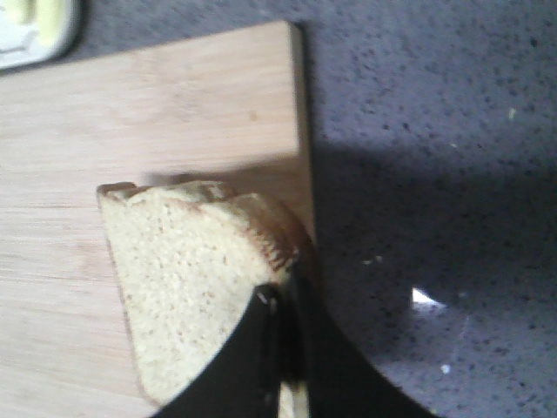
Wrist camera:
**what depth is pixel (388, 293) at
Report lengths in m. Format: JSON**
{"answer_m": 0.211}

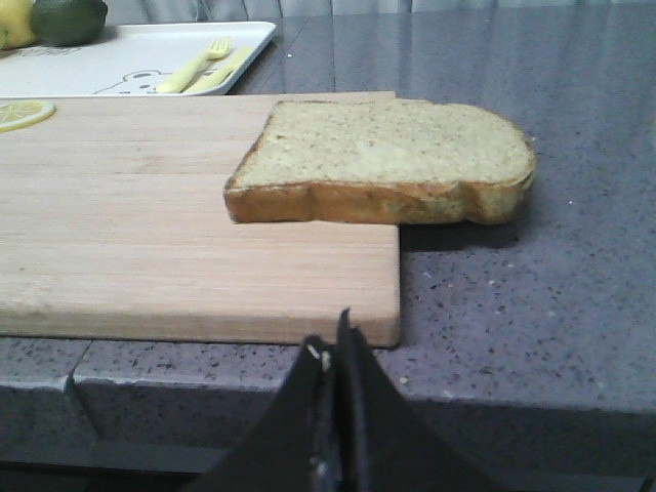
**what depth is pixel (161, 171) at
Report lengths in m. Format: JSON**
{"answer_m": 0.287}

